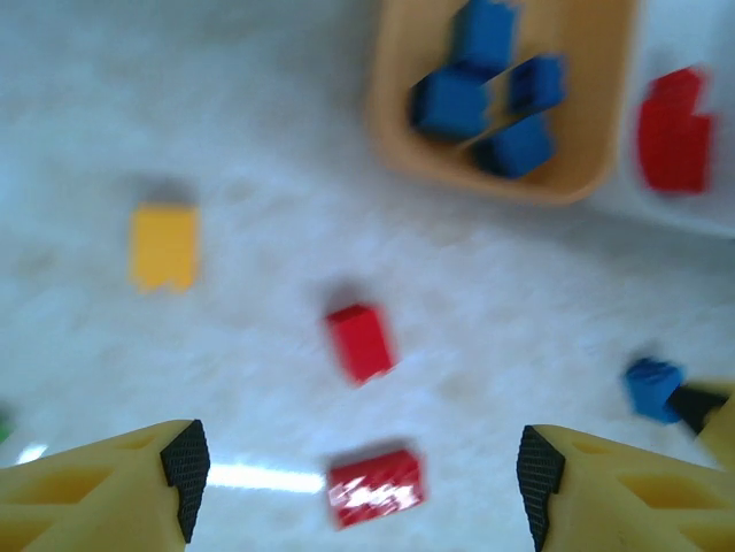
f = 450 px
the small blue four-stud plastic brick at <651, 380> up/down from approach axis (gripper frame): down: 15.7 cm
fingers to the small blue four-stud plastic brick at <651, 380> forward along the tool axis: 21.9 cm
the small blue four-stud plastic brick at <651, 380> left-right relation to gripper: right
